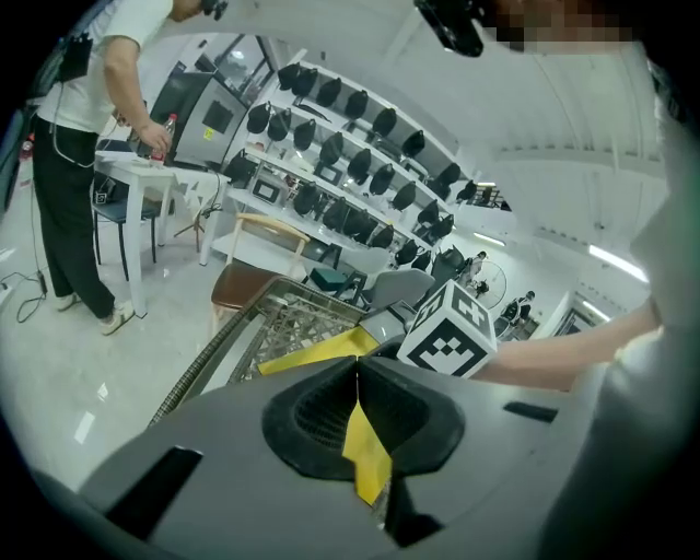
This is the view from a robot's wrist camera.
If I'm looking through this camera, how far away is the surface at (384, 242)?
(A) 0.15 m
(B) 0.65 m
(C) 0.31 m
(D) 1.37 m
D
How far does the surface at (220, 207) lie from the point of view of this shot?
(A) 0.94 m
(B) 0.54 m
A
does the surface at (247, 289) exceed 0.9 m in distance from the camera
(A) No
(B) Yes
A
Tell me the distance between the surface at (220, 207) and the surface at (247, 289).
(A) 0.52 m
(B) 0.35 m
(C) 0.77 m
C
